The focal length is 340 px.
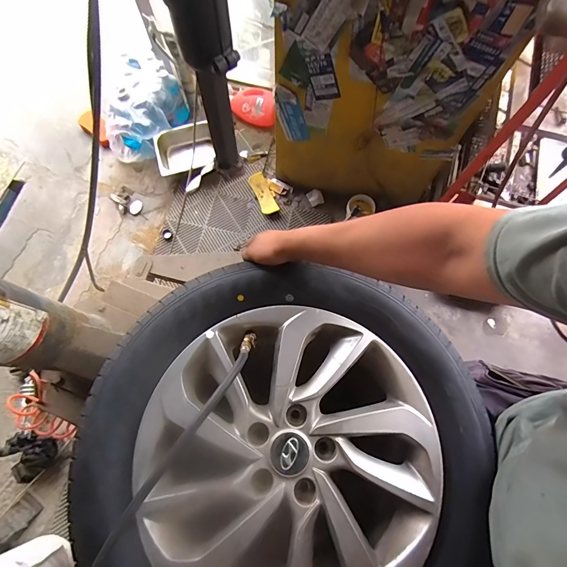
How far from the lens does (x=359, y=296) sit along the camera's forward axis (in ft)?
1.87

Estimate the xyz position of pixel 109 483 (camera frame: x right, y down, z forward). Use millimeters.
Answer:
(-246, 284, 475)

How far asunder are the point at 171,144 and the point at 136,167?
225mm

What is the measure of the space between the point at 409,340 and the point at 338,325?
0.391 ft

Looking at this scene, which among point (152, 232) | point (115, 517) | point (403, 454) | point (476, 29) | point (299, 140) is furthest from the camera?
point (152, 232)

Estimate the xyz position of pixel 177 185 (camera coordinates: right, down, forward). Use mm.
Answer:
(-532, -492, 1679)

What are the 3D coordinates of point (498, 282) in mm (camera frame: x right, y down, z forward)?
(187, -1, 292)

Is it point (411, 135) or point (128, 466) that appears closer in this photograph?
point (128, 466)

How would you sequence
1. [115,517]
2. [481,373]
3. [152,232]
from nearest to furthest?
1. [115,517]
2. [481,373]
3. [152,232]

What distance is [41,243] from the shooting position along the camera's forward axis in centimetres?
162.5

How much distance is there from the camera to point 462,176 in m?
1.14

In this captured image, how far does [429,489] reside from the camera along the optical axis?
1.619ft

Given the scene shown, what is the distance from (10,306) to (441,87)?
49.01 inches

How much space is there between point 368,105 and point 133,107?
111.0 cm

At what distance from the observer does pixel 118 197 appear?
1665mm

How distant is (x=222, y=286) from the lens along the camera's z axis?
56.5 centimetres

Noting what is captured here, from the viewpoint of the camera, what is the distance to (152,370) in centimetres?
53.4

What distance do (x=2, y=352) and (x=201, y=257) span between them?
68.1 cm

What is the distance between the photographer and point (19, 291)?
2.056 ft

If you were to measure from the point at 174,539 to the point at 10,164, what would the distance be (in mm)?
2074

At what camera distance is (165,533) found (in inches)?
18.51

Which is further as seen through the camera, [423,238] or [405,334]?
[405,334]

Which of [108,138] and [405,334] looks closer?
[405,334]
